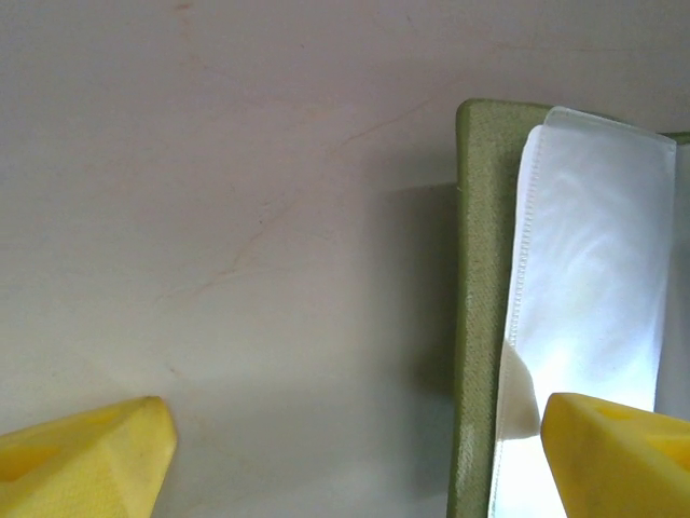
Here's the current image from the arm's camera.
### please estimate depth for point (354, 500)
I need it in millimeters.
It's about 107 millimeters away.

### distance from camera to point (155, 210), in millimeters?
91 millimeters, roughly.

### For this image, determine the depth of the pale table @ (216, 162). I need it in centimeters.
About 9.4 centimeters.

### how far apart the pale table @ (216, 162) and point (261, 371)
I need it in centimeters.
~4.9 centimeters

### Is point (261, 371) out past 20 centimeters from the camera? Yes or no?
No.

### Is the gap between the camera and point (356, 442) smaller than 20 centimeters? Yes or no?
Yes.

